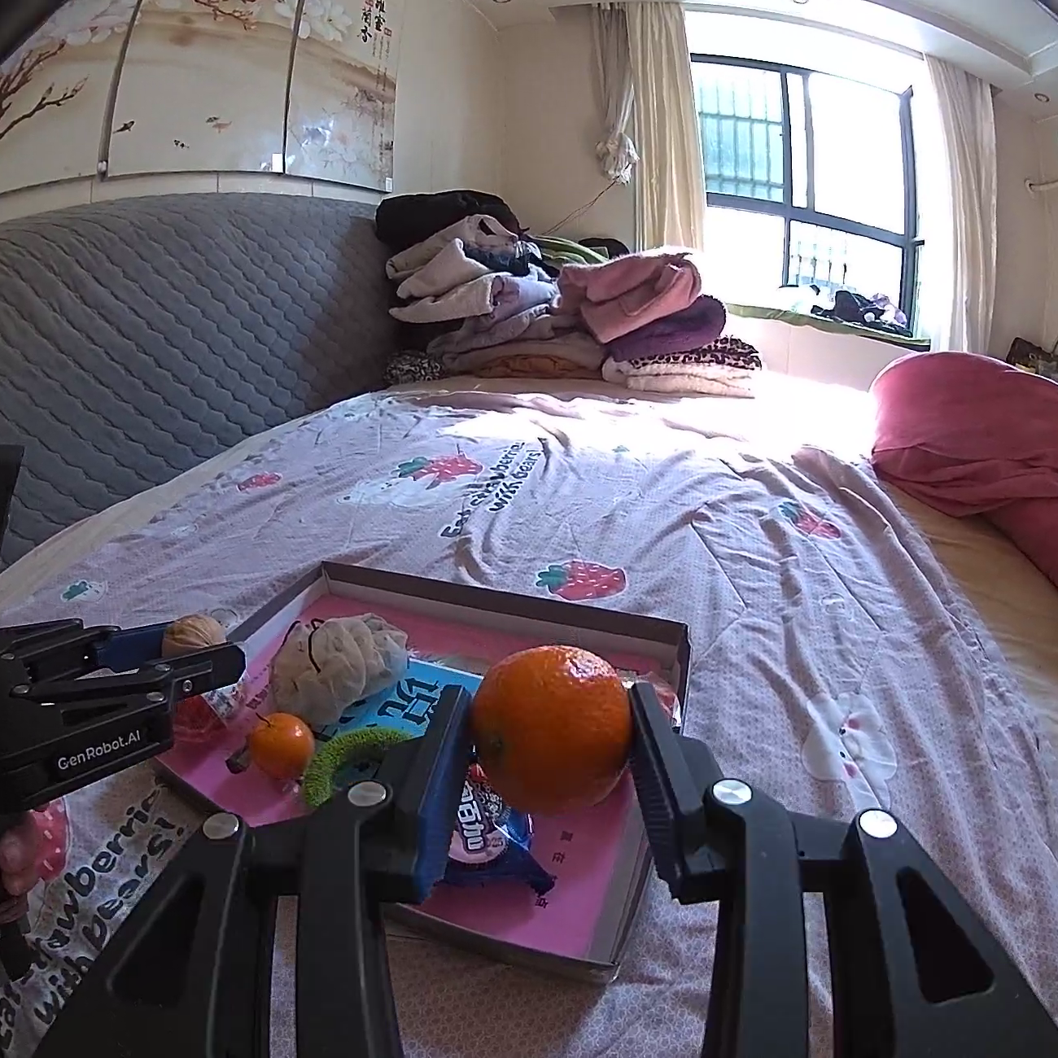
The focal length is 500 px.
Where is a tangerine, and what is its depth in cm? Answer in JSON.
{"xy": [548, 714], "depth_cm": 9.7}
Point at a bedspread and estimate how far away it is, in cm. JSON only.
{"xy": [847, 681], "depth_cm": 29.7}
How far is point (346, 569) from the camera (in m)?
0.392
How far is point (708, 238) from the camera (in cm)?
206.7
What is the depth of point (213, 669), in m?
0.172
